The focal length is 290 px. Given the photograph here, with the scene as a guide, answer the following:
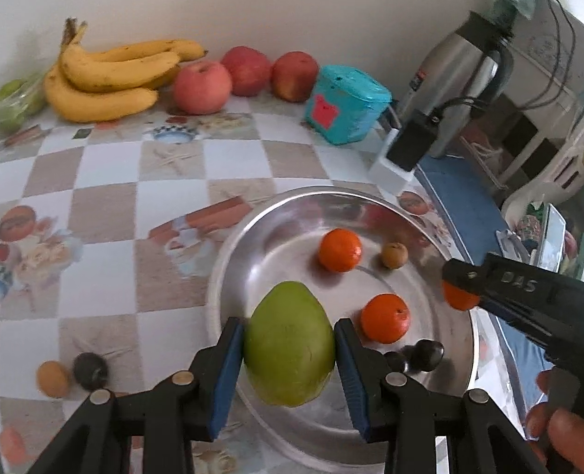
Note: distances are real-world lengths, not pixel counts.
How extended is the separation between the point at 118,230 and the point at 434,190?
0.394m

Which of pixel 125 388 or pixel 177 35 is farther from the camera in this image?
pixel 177 35

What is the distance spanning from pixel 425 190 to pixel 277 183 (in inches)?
8.58

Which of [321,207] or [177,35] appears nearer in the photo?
[321,207]

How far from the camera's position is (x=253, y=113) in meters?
0.344

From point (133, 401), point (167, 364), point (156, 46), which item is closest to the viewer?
point (133, 401)

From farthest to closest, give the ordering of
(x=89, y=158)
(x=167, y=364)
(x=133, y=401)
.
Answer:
1. (x=89, y=158)
2. (x=167, y=364)
3. (x=133, y=401)

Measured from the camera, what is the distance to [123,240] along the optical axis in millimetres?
201

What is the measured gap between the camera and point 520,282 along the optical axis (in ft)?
0.321

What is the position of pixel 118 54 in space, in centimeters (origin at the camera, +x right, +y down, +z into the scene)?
(-21.5, -23.3, 25.3)

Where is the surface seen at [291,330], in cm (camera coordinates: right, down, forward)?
(0.0, 3.4, 10.1)

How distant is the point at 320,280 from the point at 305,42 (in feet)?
1.292

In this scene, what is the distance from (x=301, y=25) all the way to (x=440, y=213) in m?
0.358

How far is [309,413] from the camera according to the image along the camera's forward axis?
6.73 inches

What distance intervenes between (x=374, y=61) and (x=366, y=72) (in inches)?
1.09

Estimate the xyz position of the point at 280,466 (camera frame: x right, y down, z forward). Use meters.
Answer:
(-0.006, 0.152, 0.144)

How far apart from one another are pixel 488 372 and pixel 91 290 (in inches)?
15.07

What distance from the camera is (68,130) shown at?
0.243m

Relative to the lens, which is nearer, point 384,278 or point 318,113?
point 384,278

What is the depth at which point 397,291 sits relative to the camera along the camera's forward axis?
9.94 inches

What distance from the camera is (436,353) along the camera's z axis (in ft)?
0.663

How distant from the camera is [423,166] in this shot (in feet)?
1.326

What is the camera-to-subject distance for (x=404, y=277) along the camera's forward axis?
0.262m
